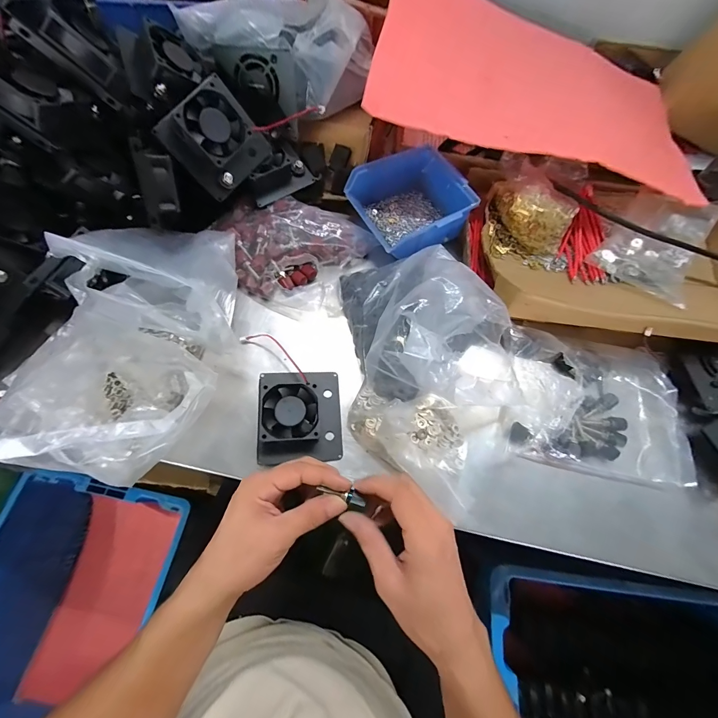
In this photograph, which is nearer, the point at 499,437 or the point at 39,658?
the point at 499,437

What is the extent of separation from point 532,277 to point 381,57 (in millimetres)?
327

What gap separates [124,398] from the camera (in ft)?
1.219

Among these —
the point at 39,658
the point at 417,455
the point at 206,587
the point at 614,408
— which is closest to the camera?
the point at 206,587

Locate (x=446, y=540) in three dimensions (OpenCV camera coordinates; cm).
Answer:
(6.6, 13.7, 25.4)

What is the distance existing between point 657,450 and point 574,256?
25.2 cm

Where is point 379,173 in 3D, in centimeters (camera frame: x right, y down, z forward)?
(2.8, -25.0, 45.4)

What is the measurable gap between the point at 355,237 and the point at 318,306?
11.3 cm

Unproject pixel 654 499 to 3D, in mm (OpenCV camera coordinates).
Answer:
(312, 148, 354)

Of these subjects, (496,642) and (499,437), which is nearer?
(499,437)

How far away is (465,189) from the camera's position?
0.426 m

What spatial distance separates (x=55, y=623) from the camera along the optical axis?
92.2 centimetres

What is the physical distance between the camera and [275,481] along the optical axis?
10.84 inches

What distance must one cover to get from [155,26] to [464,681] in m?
0.650

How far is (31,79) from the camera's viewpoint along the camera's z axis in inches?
12.29

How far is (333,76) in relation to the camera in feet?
1.338

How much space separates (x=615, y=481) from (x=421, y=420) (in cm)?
21.5

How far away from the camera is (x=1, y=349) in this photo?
14.77 inches

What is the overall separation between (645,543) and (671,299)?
10.98 inches

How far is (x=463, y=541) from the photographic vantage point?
2.549ft

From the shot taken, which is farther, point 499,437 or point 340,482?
point 499,437

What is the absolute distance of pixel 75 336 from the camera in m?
0.339

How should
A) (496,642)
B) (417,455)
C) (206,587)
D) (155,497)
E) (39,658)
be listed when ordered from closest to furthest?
(206,587)
(417,455)
(496,642)
(155,497)
(39,658)
